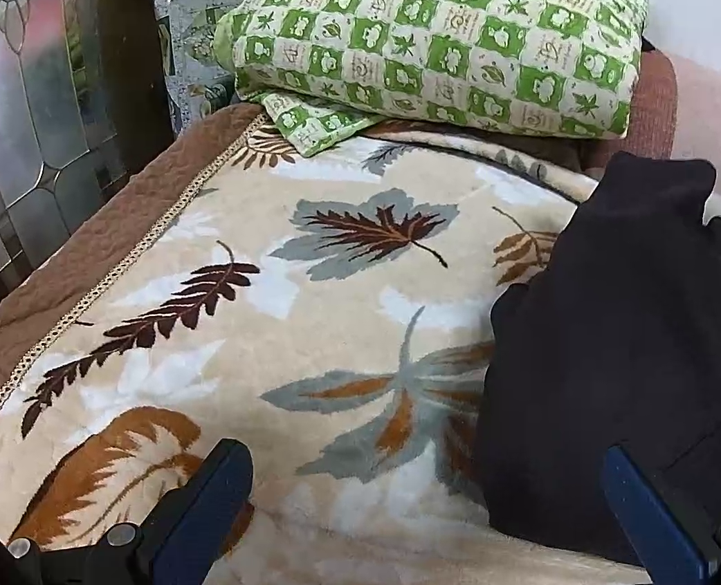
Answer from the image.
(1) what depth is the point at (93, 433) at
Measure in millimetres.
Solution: 216
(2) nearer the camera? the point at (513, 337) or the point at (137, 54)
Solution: point at (513, 337)
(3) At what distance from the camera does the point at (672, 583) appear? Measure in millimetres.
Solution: 52
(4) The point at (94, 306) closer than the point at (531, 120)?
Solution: Yes
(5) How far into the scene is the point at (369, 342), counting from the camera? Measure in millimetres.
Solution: 275
